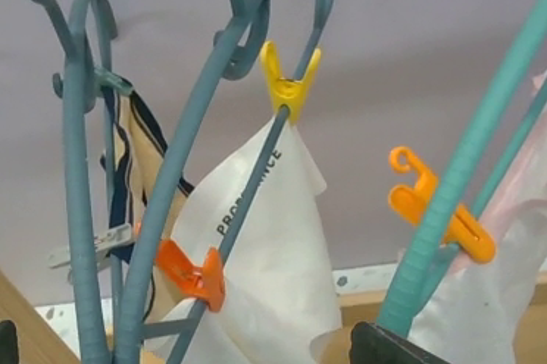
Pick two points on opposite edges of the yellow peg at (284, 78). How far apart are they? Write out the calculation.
Real size ≈ 2.9 cm
Endpoints: (263, 71), (309, 87)
Size in pixels = √((309 − 263)² + (87 − 71)²) = 49 px
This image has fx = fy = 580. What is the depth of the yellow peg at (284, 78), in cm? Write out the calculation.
Depth = focal length × real size ÷ size in pixels = 580 × 2.9 ÷ 49 = 34.3 cm
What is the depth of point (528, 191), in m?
0.309
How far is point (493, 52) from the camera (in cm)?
48.4
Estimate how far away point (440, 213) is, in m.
0.231
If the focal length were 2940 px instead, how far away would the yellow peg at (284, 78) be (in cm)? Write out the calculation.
Depth = focal length × real size ÷ size in pixels = 2940 × 2.9 ÷ 49 = 174.0 cm
